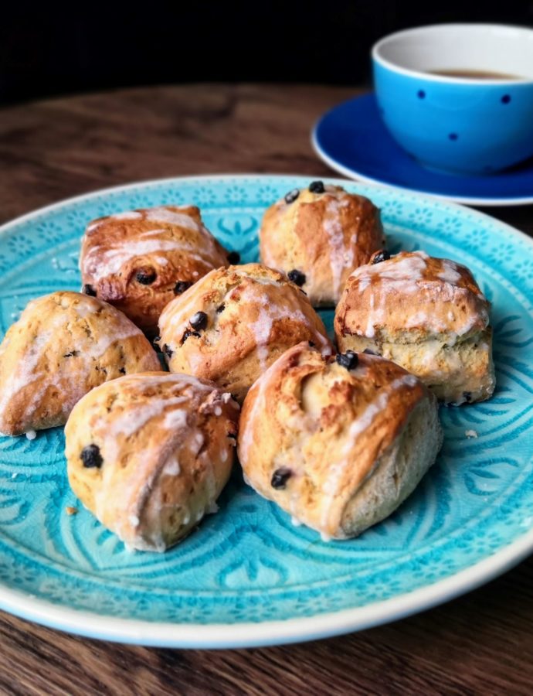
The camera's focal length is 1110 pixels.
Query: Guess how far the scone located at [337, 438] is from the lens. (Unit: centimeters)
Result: 38.0 centimeters
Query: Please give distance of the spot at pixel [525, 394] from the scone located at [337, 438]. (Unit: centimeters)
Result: 9.9 centimeters
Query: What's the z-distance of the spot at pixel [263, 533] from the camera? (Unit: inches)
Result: 15.4 inches
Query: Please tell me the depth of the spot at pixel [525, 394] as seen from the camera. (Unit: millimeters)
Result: 438 millimeters
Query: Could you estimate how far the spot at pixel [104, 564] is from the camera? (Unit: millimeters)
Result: 379 millimeters
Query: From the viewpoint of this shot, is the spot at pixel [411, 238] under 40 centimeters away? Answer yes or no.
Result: No
